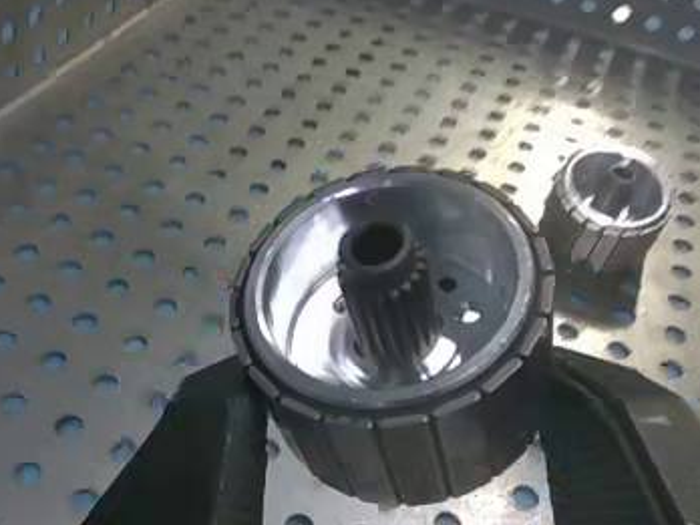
<question>Estimate the roller at [391, 346]'s real width, not how big it looks in the image. Roughly is fine.</question>
<answer>4 centimeters</answer>
<question>Estimate how far from the lens the roller at [391, 346] is. Roughly is fine.</question>
<answer>9 centimeters</answer>
